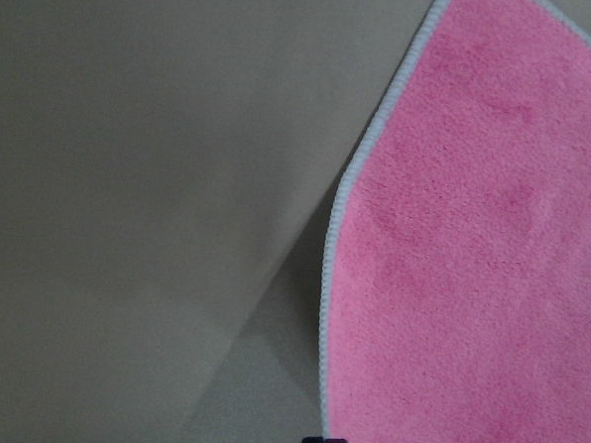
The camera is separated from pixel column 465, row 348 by 228 mm.
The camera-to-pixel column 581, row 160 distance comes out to 228 mm.
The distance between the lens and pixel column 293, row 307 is 208 mm.
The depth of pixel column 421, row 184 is 211 mm.
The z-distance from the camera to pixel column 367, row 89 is 201 mm.
